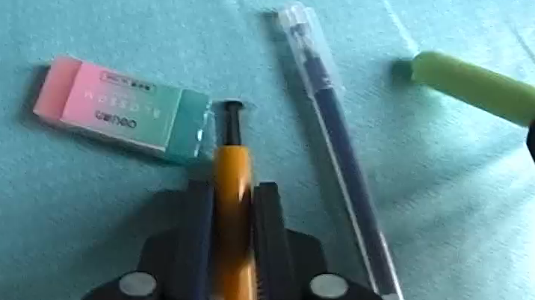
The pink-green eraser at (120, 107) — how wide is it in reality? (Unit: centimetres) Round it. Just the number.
2
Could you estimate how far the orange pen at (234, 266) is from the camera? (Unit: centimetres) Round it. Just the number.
11
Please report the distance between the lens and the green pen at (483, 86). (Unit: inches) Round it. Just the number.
5
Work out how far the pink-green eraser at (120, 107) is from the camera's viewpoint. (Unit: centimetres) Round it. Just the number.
12
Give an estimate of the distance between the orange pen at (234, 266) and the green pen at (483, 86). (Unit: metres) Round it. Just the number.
0.09
